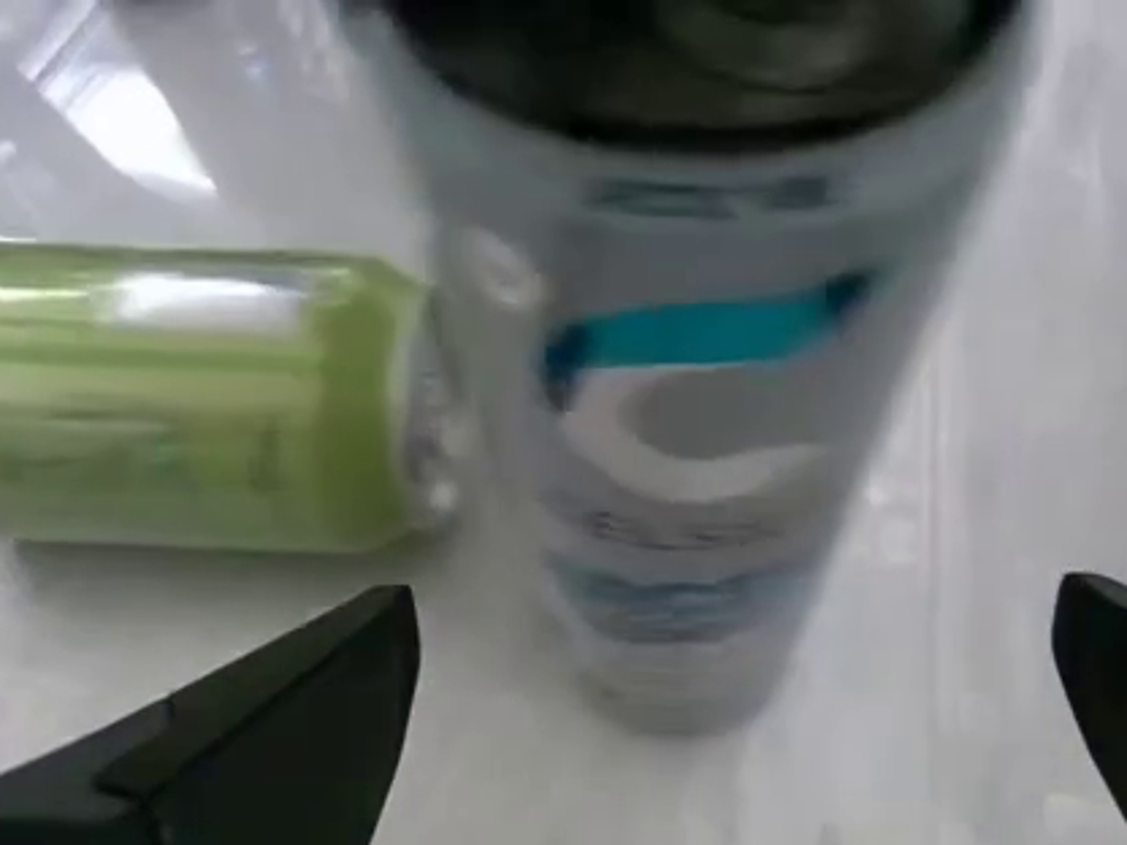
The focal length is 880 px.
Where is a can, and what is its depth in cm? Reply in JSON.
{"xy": [66, 394], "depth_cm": 16.6}
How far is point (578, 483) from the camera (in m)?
0.104
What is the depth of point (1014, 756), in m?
0.190
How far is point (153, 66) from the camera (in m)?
0.310
